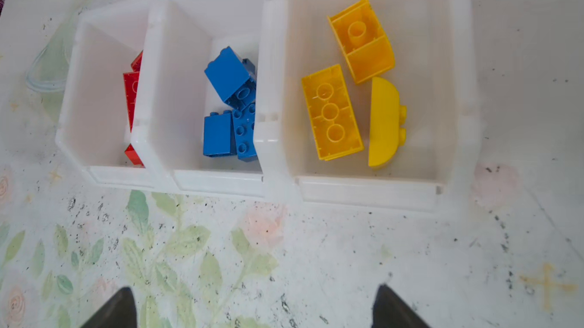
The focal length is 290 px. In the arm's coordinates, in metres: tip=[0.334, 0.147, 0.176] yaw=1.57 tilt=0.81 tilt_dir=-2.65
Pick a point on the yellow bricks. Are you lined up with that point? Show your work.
Yellow bricks: at (334, 114)
Where the gripper would land, going straight down: (342, 243)
Offset right in the picture ≈ 0.006 m (as if seen from straight overhead; perspective puts the point's pixel left of the landing spot)
Offset up in the picture ≈ 0.092 m
Picture right, in the arm's axes = (cos(yaw), sin(yaw)) = (cos(1.57), sin(1.57)) = (0.001, 1.000)
Picture up, in the arm's axes = (-sin(yaw), cos(yaw)) = (-1.000, 0.001)
Move = offset right × picture right + offset up × picture up = 0.006 × (0.001, 1.000) + 0.092 × (-1.000, 0.001) = (-0.092, 0.006) m
New position = tip + move = (0.334, 0.147) + (-0.092, 0.006) = (0.242, 0.153) m
Length of the move = √((-0.092)² + 0.006²) = 0.092 m
Lined up (within 0.02 m)? 0.092 ≥ 0.02, so no
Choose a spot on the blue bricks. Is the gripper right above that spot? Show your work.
Blue bricks: at (232, 104)
Where the gripper would land, going straight down: (342, 243)
Offset right in the picture ≈ -0.082 m
Offset up in the picture ≈ 0.110 m
Picture right, in the arm's axes = (cos(yaw), sin(yaw)) = (cos(1.57), sin(1.57)) = (0.001, 1.000)
Picture up, in the arm's axes = (-sin(yaw), cos(yaw)) = (-1.000, 0.001)
Move = offset right × picture right + offset up × picture up = -0.082 × (0.001, 1.000) + 0.110 × (-1.000, 0.001) = (-0.110, -0.082) m
New position = tip + move = (0.334, 0.147) + (-0.110, -0.082) = (0.224, 0.065) m
Length of the move = √((-0.110)² + (-0.082)²) = 0.137 m
Lined up (within 0.02 m)? 0.137 ≥ 0.02, so no
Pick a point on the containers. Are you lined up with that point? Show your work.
Containers: at (366, 191)
Where the gripper would land, going straight down: (342, 243)
Offset right in the picture ≈ 0.026 m
Offset up in the picture ≈ 0.038 m
Picture right, in the arm's axes = (cos(yaw), sin(yaw)) = (cos(1.57), sin(1.57)) = (0.001, 1.000)
Picture up, in the arm's axes = (-sin(yaw), cos(yaw)) = (-1.000, 0.001)
Move = offset right × picture right + offset up × picture up = 0.026 × (0.001, 1.000) + 0.038 × (-1.000, 0.001) = (-0.038, 0.026) m
New position = tip + move = (0.334, 0.147) + (-0.038, 0.026) = (0.296, 0.173) m
Length of the move = √((-0.038)² + 0.026²) = 0.046 m
Lined up (within 0.02 m)? 0.046 ≥ 0.02, so no
